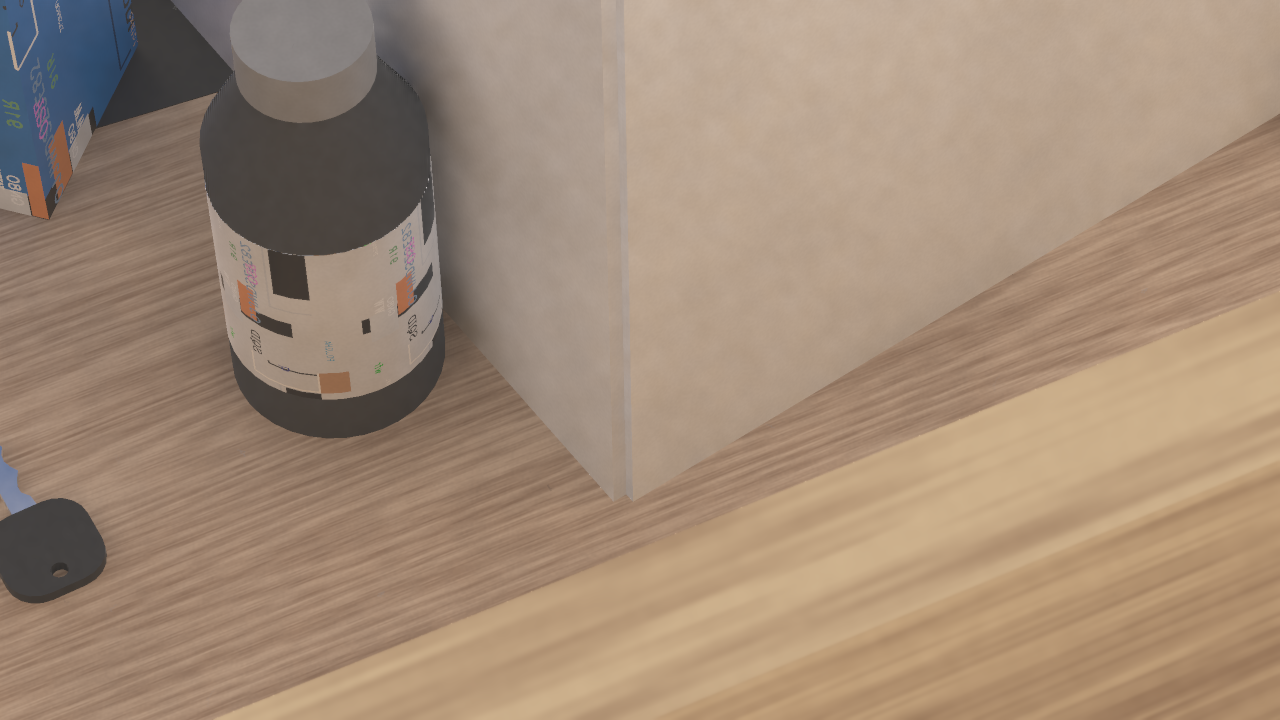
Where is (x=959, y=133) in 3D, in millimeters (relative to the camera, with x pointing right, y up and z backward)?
(70, 50, -878)

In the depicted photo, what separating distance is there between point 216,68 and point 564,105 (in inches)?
7.58

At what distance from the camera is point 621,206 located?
0.82 meters

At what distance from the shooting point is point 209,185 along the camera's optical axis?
860 millimetres

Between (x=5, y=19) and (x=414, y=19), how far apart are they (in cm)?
10.0

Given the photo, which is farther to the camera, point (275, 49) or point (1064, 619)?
point (275, 49)

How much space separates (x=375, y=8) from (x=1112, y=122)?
0.17 meters

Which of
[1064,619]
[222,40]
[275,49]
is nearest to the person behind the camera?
[1064,619]

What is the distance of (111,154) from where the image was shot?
961 mm

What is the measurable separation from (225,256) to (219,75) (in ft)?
0.37

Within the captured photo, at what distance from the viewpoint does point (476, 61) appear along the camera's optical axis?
83.6cm

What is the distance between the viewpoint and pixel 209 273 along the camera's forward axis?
939mm

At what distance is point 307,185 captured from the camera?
844mm

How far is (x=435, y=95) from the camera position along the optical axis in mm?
867

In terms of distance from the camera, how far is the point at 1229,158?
95.7 cm

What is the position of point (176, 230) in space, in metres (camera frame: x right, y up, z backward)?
(-0.110, 0.031, -0.947)

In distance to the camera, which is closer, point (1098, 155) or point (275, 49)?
point (275, 49)

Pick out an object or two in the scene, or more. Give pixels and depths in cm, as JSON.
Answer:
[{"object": "key", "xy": [45, 543], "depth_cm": 89.0}]
